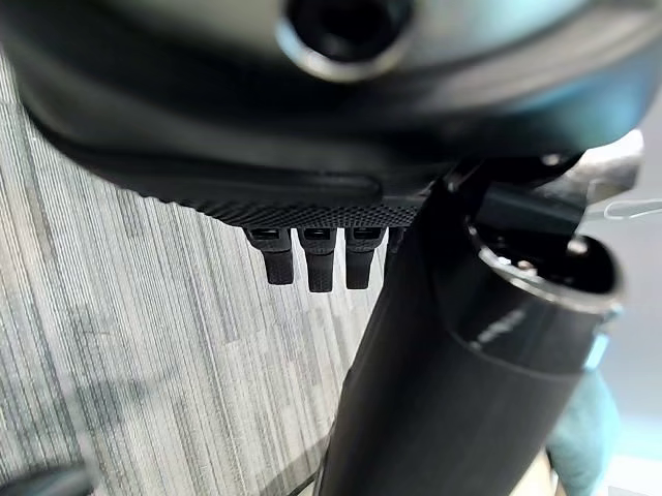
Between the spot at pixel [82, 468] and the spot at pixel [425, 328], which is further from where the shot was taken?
When the spot at pixel [425, 328] and the spot at pixel [82, 468] are compared by camera distance, the farther is the spot at pixel [82, 468].
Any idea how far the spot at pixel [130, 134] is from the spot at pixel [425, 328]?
A string stretched from the spot at pixel [130, 134] to the spot at pixel [425, 328] would measure 6.6 centimeters.
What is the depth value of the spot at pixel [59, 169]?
The spot at pixel [59, 169] has a depth from the camera of 55.9 centimeters.
